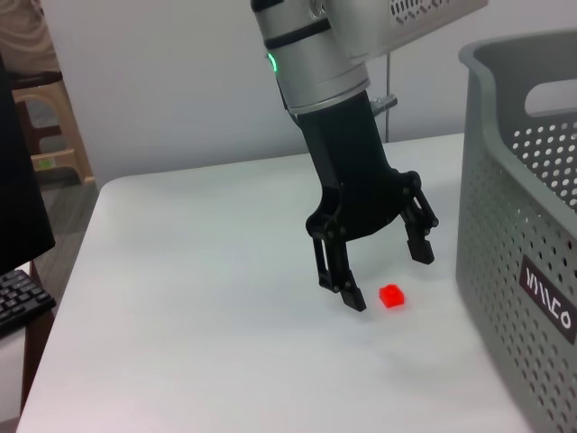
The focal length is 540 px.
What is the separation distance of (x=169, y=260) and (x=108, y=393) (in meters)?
0.158

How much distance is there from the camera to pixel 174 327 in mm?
448

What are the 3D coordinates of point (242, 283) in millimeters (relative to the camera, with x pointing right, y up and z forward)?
(-45, -57, 487)

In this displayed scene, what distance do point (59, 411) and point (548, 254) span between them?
0.333 metres

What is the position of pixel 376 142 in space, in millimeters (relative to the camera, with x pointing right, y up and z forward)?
(54, 51, 359)

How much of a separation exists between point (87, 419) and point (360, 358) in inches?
7.68

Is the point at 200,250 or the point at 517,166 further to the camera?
the point at 200,250

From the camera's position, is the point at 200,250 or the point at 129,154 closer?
the point at 200,250

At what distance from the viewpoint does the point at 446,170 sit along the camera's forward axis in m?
0.628

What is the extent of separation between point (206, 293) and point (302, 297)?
3.39 inches

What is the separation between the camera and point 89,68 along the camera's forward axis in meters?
0.653

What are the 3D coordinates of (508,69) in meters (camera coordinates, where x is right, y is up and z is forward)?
(0.157, 0.110, 0.402)

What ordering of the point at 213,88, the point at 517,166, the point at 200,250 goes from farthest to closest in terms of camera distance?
1. the point at 213,88
2. the point at 200,250
3. the point at 517,166

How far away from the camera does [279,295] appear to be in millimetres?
469

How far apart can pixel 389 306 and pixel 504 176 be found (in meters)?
0.161

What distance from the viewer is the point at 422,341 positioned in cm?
41.0

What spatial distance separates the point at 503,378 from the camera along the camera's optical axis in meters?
0.368

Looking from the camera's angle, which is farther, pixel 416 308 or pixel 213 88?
pixel 213 88

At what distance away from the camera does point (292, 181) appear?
2.092 ft

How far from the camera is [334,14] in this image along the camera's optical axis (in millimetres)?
309

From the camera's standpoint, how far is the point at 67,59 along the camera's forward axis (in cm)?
64.7

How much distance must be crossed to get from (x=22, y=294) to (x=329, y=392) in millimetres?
584

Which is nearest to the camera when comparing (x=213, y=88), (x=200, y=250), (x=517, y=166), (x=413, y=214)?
(x=517, y=166)
